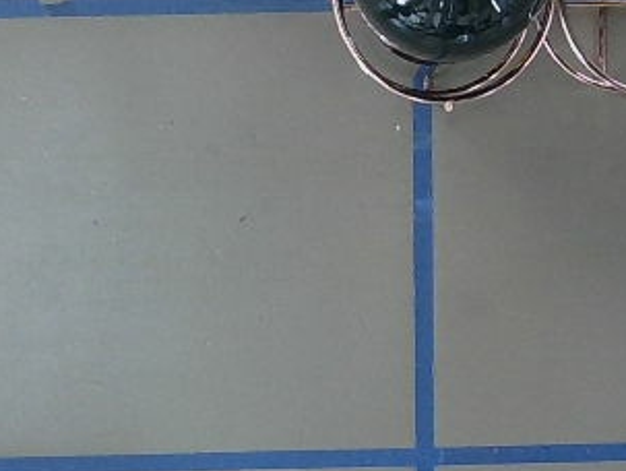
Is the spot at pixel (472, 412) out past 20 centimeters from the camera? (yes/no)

yes

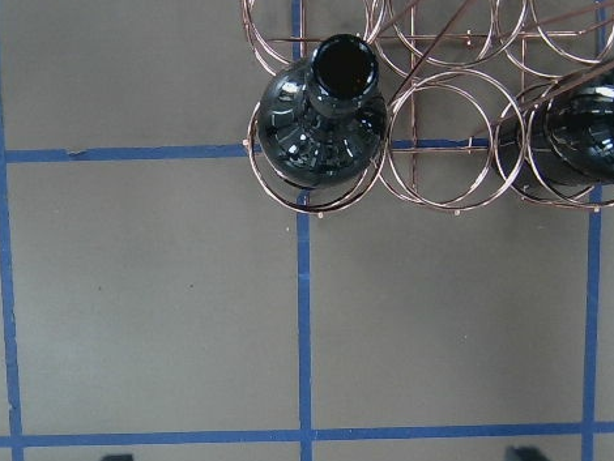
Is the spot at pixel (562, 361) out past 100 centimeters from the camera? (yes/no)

no

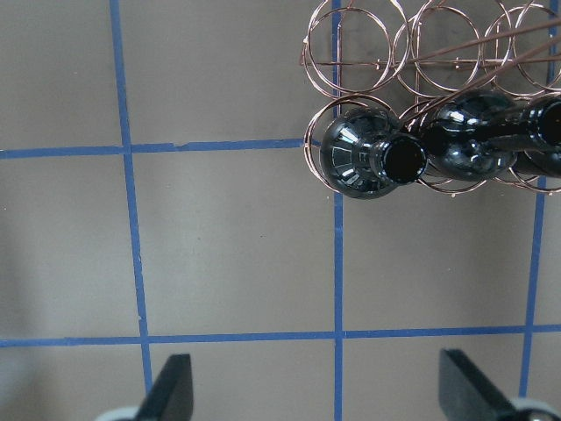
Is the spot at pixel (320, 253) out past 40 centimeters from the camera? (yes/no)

yes

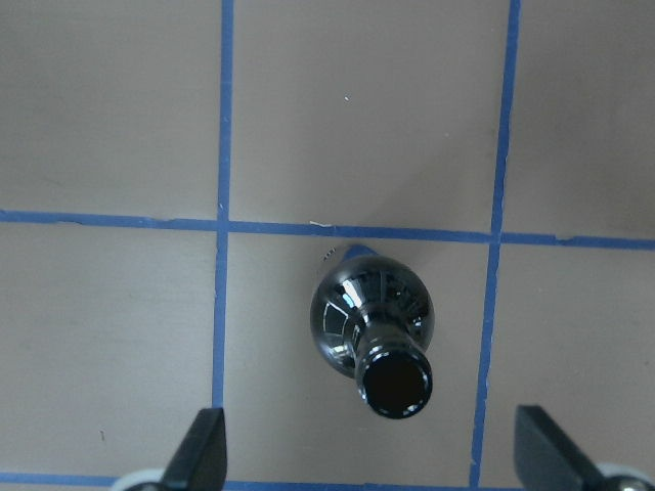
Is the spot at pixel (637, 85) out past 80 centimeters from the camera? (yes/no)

no

